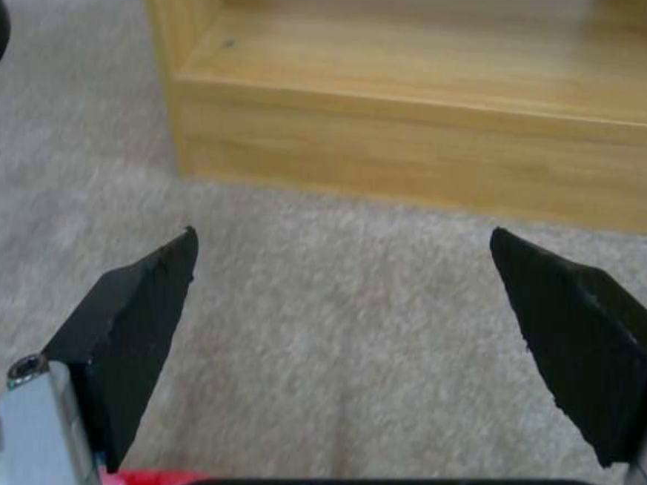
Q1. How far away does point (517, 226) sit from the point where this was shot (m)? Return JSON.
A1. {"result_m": 0.36}

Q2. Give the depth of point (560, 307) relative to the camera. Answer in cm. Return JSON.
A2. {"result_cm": 9}

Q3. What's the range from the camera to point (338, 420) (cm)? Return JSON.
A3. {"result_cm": 25}

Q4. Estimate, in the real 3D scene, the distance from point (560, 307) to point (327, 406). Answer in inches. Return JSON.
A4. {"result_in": 7}

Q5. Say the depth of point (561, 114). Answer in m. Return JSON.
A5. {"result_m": 0.34}

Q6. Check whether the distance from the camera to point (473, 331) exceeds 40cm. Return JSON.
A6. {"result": false}

